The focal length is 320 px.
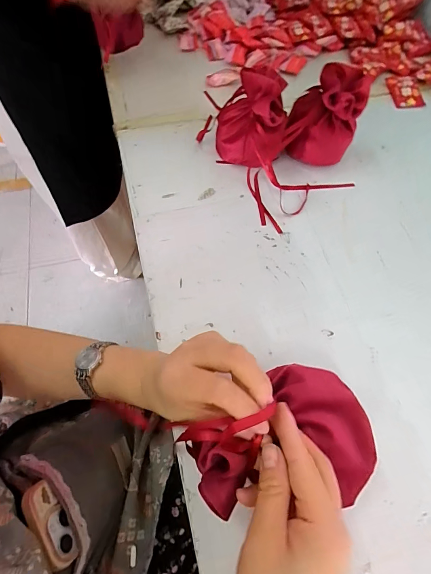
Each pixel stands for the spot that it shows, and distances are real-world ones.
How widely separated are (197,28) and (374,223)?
59.1 cm

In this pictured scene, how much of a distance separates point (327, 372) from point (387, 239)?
0.246 m

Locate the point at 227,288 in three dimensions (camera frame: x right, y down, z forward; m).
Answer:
(0.014, 0.001, 0.374)

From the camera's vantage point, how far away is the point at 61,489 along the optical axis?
312 mm

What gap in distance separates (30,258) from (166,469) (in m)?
1.208

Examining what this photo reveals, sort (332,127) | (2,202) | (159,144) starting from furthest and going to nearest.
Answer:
(2,202), (159,144), (332,127)

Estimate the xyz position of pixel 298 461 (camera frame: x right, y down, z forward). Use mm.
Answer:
(52, 109, 199)

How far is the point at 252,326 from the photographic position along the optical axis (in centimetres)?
34.6

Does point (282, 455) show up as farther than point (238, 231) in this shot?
No

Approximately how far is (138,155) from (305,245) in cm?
29.0

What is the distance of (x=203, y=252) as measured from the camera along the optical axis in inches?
15.55

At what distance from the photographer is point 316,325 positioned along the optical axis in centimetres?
34.9

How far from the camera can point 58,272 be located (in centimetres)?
127.0

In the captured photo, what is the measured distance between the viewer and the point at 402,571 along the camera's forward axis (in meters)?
0.249

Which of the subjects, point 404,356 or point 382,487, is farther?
point 404,356

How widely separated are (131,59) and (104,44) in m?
0.053

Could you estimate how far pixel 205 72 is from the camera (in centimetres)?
64.5

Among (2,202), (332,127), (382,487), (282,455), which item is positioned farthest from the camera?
(2,202)

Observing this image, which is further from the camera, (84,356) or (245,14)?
(245,14)

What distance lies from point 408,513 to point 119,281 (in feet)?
3.722

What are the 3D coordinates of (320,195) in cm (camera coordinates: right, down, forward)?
(14.9, -13.0, 45.3)

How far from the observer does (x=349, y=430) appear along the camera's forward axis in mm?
229

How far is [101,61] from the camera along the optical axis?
1.935 ft
